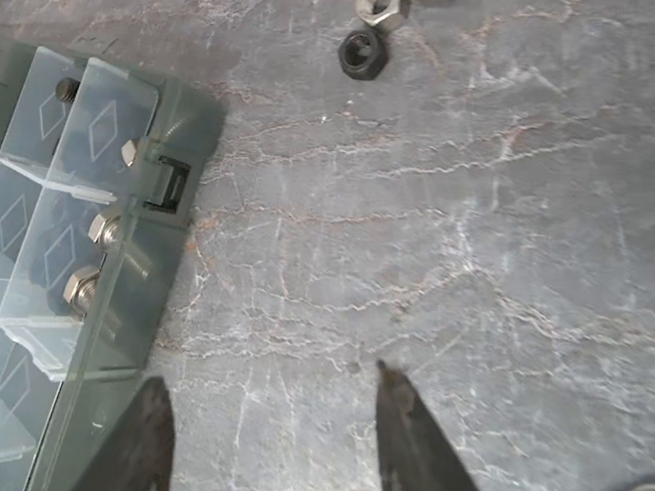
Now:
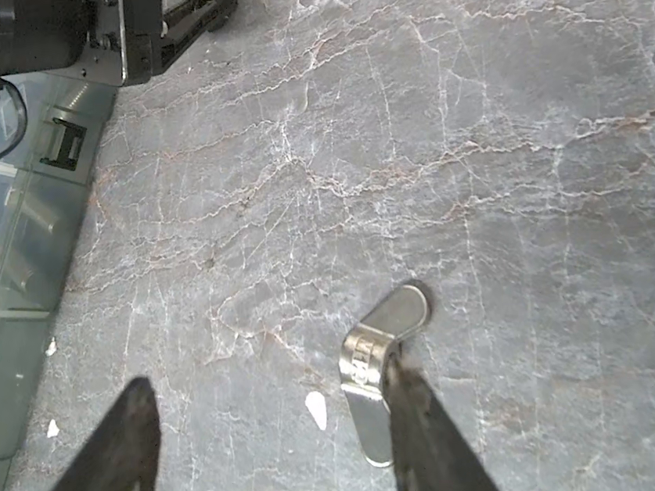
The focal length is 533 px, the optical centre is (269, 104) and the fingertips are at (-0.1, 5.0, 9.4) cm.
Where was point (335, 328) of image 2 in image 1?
out of view
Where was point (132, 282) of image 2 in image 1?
[245, 360]
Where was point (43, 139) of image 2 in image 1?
[149, 181]
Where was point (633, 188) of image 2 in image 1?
out of view
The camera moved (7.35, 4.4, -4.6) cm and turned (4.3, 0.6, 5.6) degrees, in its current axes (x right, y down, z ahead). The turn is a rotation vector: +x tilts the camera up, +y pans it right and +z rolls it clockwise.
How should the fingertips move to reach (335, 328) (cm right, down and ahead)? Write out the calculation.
Same point in image 1: out of view, so can't triangulate
Depth by eye ≈ 21.4 cm
Right of the camera ≈ 2.6 cm
Down from the camera ≈ 8.5 cm
From the fingertips = (right, down, depth) − fingertips = (2.6, 8.5, 21.4) − (-0.1, 5.0, 9.4) = (2.7, 3.5, 12.0) cm
Would the fingertips close on that exact spot? no
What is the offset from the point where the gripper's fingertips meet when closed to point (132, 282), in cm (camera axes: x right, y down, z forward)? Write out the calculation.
Same point in image 1: (245, 360)
Lens distortion: small
With the camera's turn undone = (245, 360) rotated by (-4.3, -0.6, -5.6) degrees = (266, 413)
Parallax in x = 266 − 132 = 134 px
Pixels from centre = 266 − 269 = -3 px
Depth = (focal length × move right − pixels from centre × move ahead) / parallax = (533 × 7.35 − (-3) × (-4.6)) / 134 = (3917.55 − 13.8) / 134 = 3903.75 / 134 = 29.1 cm
Right of the camera ≈ -7.5 cm
Down from the camera ≈ 9.2 cm
From the fingertips = (right, down, depth) − fingertips = (-7.5, 9.2, 29.1) − (-0.1, 5.0, 9.4) = (-7.4, 4.2, 19.7) cm
Would the fingertips close on that exact spot? no
